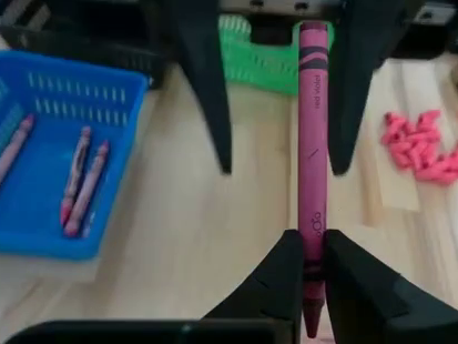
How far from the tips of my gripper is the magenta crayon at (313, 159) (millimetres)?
27 millimetres.
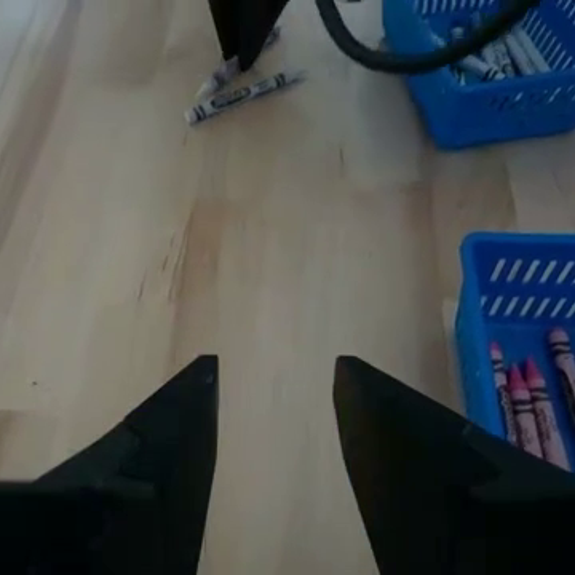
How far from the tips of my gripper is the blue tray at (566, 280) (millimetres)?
183 millimetres.
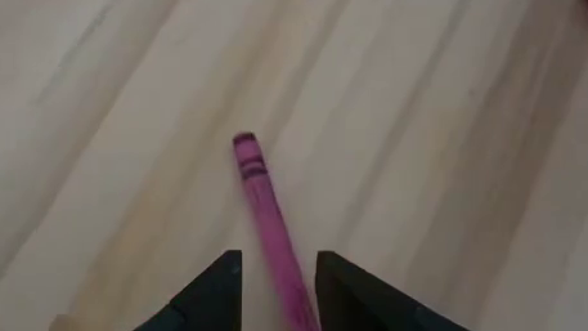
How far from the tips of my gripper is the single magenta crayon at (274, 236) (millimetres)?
21 millimetres.
